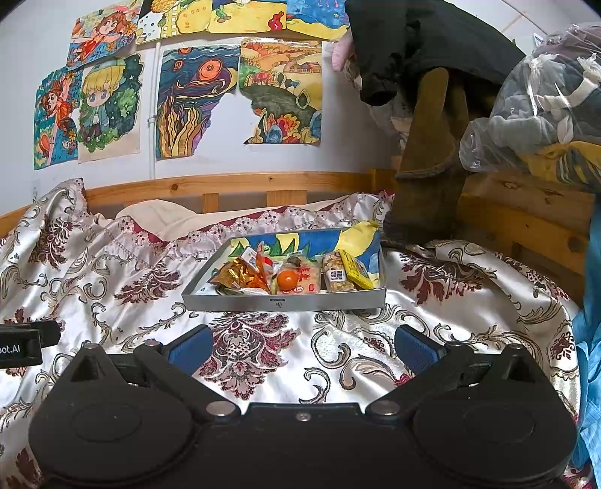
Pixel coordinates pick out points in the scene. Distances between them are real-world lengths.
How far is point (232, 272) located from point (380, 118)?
532mm

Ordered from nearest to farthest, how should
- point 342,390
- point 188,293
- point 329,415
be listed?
point 329,415 < point 342,390 < point 188,293

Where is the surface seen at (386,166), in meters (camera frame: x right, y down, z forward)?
(0.275, -0.315, 0.883)

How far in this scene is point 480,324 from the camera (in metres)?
0.33

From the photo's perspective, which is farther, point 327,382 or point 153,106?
point 153,106

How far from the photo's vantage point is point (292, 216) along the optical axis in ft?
2.38

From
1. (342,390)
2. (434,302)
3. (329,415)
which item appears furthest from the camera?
(434,302)

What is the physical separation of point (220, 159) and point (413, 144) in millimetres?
582

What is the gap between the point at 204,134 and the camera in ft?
2.51

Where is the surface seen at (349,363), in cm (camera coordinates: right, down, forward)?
(5.4, 12.6, 32.2)

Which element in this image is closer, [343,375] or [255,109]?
[343,375]

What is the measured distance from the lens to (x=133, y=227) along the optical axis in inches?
24.71

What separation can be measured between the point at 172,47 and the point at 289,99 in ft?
1.43

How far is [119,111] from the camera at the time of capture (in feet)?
2.19

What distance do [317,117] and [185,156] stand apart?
428mm

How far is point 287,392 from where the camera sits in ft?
0.98

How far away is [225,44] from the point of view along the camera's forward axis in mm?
666

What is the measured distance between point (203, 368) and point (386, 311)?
290mm

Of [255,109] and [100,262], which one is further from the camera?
[255,109]

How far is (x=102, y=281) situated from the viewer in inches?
18.78

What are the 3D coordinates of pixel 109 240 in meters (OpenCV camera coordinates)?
(-0.490, -0.048, 0.582)

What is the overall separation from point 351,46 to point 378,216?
17.14 inches

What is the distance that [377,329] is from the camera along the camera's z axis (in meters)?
0.41
